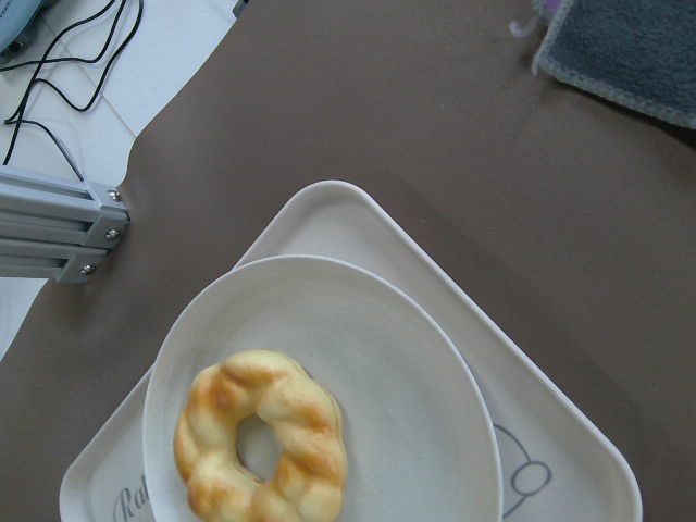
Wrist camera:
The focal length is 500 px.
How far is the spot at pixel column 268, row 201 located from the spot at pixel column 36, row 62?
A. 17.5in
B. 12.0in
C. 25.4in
A. 17.5in
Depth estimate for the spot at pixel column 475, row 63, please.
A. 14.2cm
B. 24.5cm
B. 24.5cm
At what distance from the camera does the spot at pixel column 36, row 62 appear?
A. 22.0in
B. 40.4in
A. 22.0in
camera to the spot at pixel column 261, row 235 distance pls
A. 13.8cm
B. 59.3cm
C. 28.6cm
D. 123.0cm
C. 28.6cm
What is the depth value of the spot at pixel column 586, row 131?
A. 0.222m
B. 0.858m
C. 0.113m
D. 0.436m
A. 0.222m
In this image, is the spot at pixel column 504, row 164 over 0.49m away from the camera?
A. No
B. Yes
A. No
